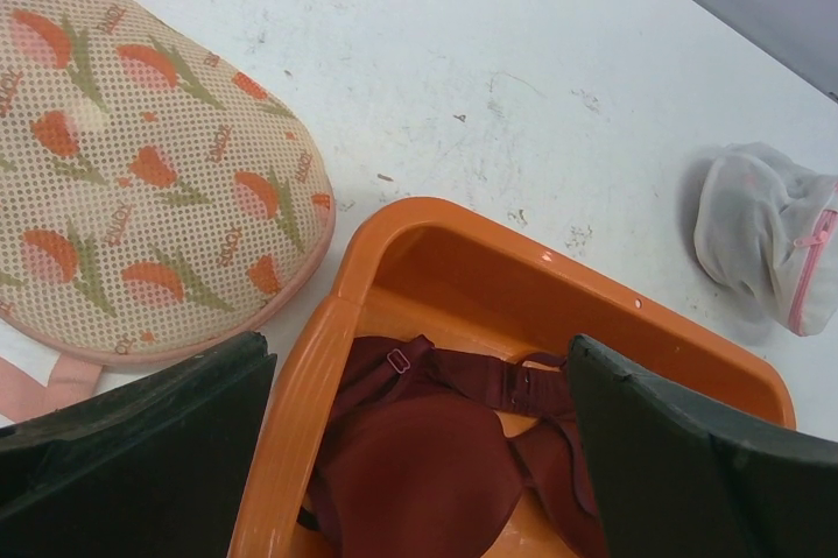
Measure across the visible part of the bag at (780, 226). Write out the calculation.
True size: about 14.2 cm
Edges: (755, 297), (801, 167)
Size in the image = sqrt((801 - 755)^2 + (297 - 167)^2) = 138 px
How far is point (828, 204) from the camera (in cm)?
44.5
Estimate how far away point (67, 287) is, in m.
0.239
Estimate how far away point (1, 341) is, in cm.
25.3
